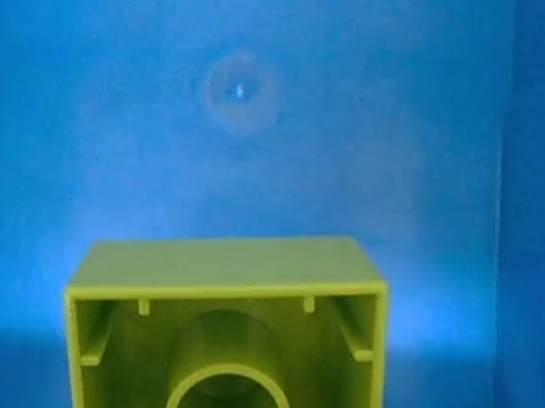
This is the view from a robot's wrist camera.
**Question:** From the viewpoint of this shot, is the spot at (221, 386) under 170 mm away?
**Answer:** yep

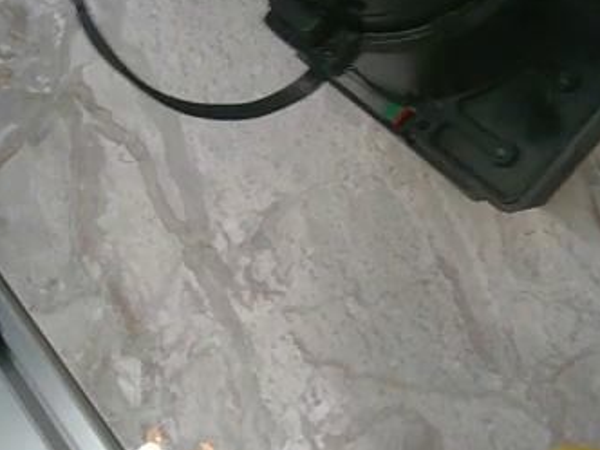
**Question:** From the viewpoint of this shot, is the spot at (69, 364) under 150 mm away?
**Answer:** nope

